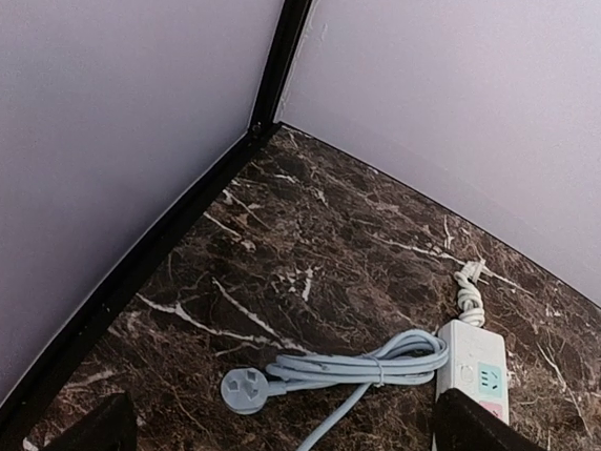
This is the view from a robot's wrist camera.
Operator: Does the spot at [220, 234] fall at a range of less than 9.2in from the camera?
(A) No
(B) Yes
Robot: A
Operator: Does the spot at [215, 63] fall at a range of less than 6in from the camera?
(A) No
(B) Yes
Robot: A
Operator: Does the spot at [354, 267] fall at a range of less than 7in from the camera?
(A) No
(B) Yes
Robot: A
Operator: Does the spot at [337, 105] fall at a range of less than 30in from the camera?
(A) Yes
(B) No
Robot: A
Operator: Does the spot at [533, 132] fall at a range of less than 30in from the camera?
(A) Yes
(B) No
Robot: A
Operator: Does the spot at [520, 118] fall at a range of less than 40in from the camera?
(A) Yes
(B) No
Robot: A
